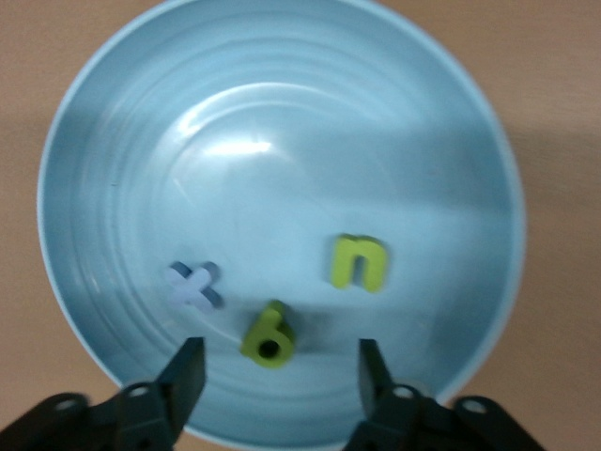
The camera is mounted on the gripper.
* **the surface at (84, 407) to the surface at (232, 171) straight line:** 10.2 centimeters.
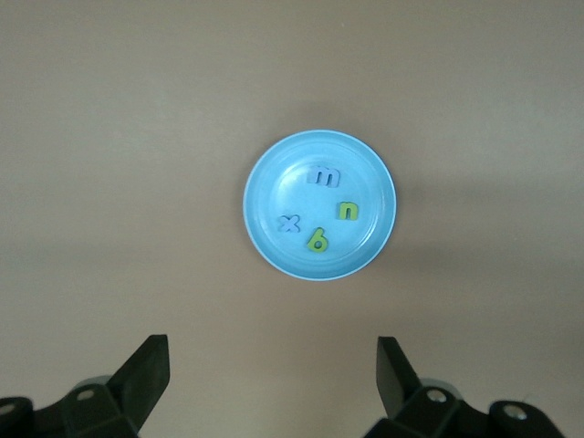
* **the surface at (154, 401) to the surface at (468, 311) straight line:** 48.9 centimeters.
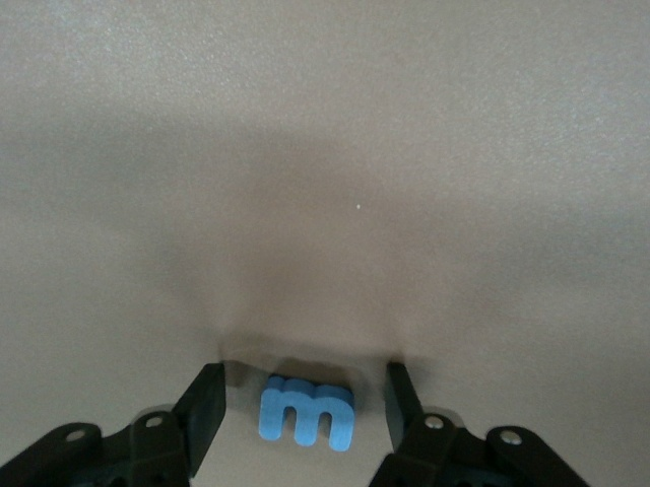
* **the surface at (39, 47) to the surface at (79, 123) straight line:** 2.6 centimeters.
